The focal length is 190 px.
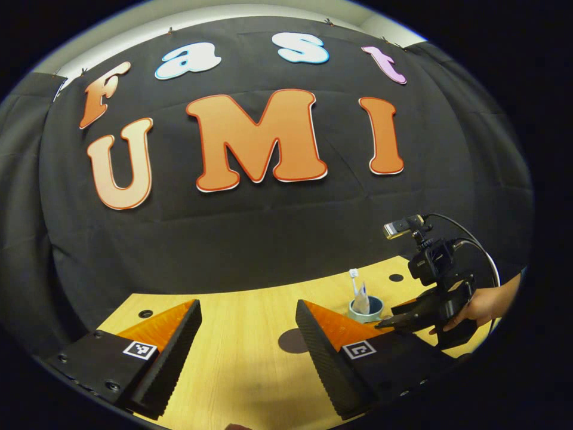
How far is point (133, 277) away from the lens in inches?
20.83

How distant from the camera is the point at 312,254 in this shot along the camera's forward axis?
0.649 meters

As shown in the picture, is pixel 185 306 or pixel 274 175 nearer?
pixel 185 306

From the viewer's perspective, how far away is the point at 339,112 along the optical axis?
1.721ft

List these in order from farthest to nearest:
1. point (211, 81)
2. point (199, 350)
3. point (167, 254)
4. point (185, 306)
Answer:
point (167, 254), point (211, 81), point (199, 350), point (185, 306)

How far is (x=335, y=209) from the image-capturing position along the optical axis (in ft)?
2.027

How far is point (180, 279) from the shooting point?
573mm

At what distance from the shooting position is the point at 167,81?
38.1cm

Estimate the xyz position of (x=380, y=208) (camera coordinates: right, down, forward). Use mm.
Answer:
(358, -30, 662)

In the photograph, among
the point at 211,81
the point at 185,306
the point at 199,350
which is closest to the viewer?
the point at 185,306

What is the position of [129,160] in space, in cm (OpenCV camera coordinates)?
(-48.1, -20.3, 42.7)

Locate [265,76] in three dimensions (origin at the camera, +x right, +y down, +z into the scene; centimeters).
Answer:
(-3.5, -49.3, 44.7)

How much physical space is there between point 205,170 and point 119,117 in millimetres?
413

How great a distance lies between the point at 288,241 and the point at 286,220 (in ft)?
0.275

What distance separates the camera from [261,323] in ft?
1.552

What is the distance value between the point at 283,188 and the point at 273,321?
0.450 meters

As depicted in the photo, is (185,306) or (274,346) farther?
(274,346)

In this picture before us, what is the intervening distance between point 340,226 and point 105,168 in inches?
33.44

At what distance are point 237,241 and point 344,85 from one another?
721 mm

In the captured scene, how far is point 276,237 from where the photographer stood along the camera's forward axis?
0.601 m

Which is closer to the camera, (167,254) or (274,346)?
(274,346)

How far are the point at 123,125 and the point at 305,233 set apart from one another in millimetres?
747

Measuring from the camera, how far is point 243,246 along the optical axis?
58.7 centimetres
